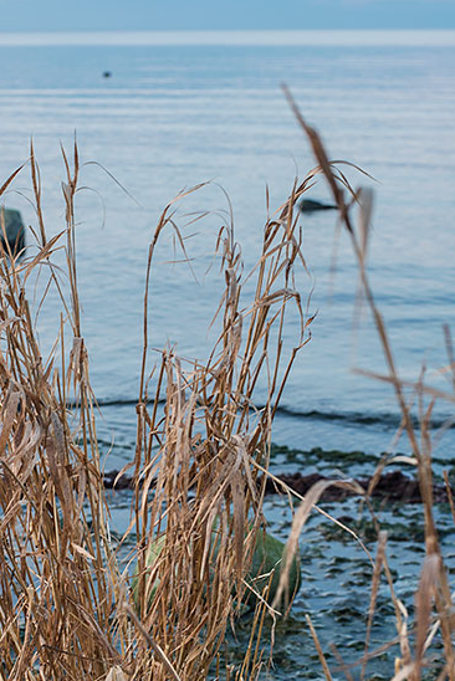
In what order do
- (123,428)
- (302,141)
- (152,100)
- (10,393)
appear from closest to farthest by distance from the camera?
1. (10,393)
2. (123,428)
3. (302,141)
4. (152,100)

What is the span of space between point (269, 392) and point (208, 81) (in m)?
69.2

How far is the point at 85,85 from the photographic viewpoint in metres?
67.8

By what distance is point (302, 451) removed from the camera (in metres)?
9.06

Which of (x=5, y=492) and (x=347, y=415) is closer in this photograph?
(x=5, y=492)

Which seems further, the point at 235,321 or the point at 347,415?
the point at 347,415

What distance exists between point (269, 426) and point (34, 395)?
0.55 m

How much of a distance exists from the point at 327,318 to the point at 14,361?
40.8 feet

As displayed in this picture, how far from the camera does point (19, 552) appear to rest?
2643 mm

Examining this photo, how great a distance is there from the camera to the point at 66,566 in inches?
100

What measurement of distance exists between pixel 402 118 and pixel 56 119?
1248 centimetres

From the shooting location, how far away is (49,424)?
2.32 meters

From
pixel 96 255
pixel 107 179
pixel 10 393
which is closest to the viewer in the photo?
pixel 10 393

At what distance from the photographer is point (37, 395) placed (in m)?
2.44

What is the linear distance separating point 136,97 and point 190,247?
39868 mm

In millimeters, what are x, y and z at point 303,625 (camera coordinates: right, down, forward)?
(385, 1425, 5616)

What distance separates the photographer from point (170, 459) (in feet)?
8.57

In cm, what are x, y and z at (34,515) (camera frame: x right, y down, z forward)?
(-45, 40, 259)

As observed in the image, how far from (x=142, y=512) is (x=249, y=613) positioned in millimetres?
3225

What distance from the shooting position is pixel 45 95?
57.6 m

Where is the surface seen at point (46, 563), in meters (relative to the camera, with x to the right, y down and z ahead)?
(-0.42, 0.51, 2.59)

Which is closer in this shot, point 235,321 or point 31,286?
point 235,321

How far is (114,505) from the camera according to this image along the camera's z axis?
23.2ft
